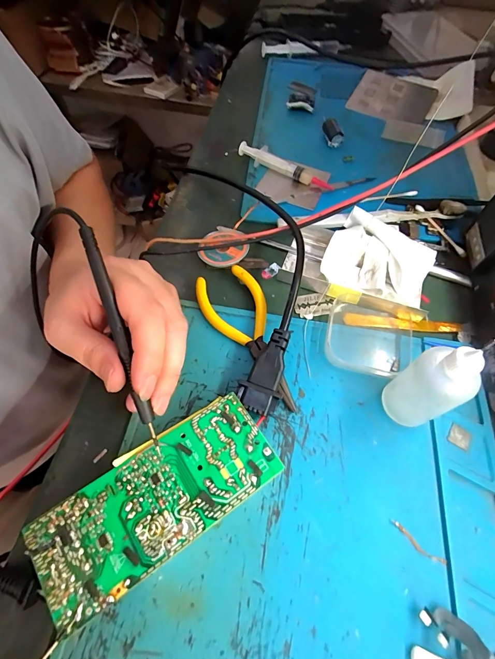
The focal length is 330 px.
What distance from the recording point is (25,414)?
0.308 meters

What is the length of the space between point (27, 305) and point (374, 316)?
280 mm

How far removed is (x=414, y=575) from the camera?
0.189 m

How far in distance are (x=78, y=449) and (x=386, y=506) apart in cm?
20.2

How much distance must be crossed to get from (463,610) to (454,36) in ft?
2.603

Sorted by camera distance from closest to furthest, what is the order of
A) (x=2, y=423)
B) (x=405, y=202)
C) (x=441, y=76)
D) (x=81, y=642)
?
(x=81, y=642) → (x=2, y=423) → (x=405, y=202) → (x=441, y=76)

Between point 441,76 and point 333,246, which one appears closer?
point 333,246

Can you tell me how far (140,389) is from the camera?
175 millimetres

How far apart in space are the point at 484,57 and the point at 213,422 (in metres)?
0.592

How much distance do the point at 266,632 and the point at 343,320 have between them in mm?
209

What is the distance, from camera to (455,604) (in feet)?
0.591

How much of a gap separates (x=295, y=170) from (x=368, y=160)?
92 millimetres

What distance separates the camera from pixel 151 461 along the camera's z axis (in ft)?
0.631

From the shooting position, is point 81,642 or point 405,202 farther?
point 405,202

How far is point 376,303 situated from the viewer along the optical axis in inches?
10.68

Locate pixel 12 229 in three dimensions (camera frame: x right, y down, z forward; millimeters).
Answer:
(-161, -68, 225)

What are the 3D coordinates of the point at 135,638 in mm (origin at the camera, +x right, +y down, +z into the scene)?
(-58, 161, 172)

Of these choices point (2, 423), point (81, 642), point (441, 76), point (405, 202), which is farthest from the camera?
point (441, 76)

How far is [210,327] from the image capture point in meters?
0.265

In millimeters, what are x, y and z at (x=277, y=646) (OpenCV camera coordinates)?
(16, 167, 173)

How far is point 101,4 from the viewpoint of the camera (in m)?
0.916

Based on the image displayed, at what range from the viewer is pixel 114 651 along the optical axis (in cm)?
16.9

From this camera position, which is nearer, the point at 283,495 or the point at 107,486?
the point at 107,486
